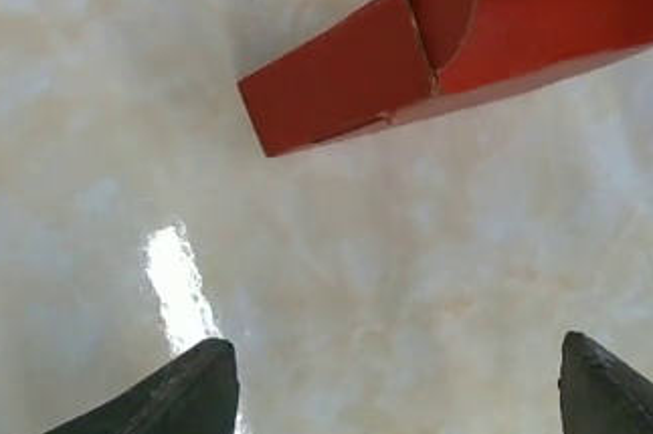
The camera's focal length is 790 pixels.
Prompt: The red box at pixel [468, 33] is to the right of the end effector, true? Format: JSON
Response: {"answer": true}

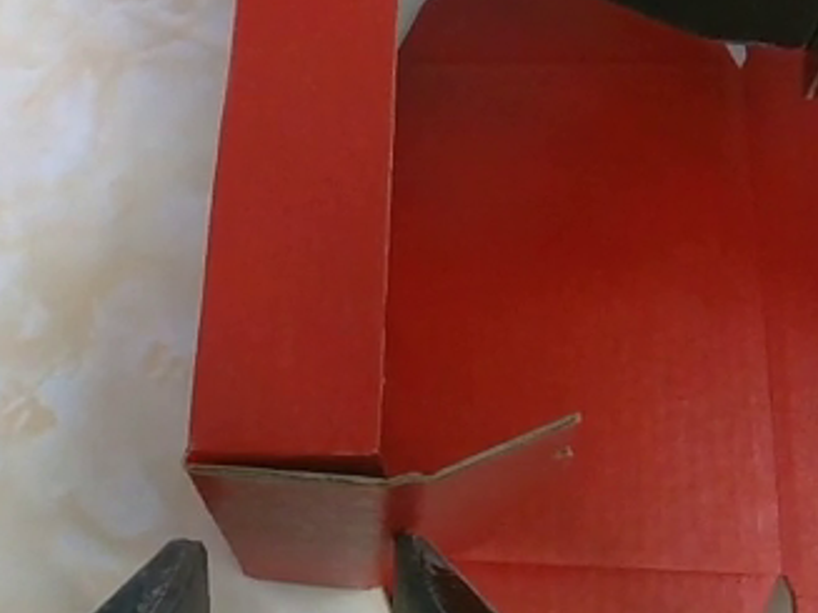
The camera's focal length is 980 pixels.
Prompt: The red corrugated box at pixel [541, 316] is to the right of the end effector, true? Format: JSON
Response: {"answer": true}

